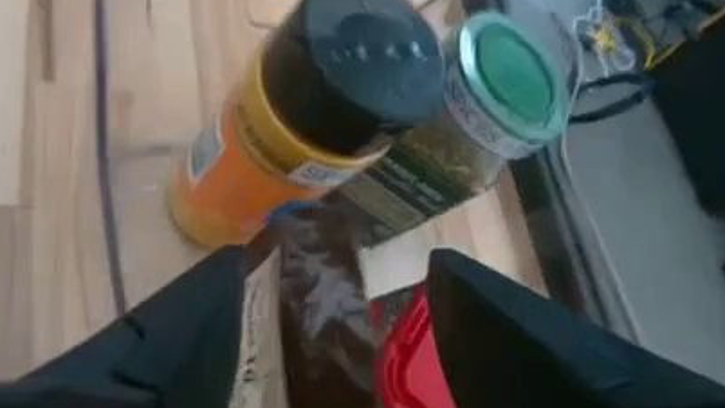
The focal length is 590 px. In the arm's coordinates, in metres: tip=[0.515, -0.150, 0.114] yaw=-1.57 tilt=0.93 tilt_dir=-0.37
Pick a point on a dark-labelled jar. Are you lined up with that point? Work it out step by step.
Dark-labelled jar: pixel (305, 336)
Going straight down, the gripper lands at: (296, 295)
Offset right in the picture ≈ 0.003 m
Offset up in the picture ≈ -0.008 m
Picture right, in the arm's axes = (cos(yaw), sin(yaw)) = (cos(-1.57), sin(-1.57)) = (0.001, -1.000)
Picture up, in the arm's axes = (-sin(yaw), cos(yaw)) = (1.000, 0.001)
Move = offset right × picture right + offset up × picture up = 0.003 × (0.001, -1.000) + (-0.008) × (1.000, 0.001) = (-0.008, -0.003) m
Goal = tip + move = (0.515, -0.150) + (-0.008, -0.003) = (0.507, -0.153) m
Length of the move = √((-0.008)² + (-0.003)²) = 0.009 m
Lined up (within 0.02 m)? 0.009 < 0.02, so yes
